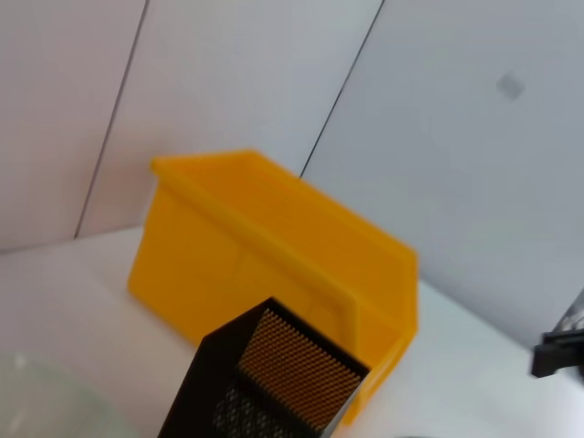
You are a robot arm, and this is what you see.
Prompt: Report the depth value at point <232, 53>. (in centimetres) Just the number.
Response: 52.5

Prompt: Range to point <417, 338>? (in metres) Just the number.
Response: 0.532

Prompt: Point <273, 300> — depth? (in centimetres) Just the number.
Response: 30.9

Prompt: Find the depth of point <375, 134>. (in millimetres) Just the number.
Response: 768

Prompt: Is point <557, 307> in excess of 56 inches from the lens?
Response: no

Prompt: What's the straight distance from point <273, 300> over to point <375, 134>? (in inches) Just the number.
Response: 19.9

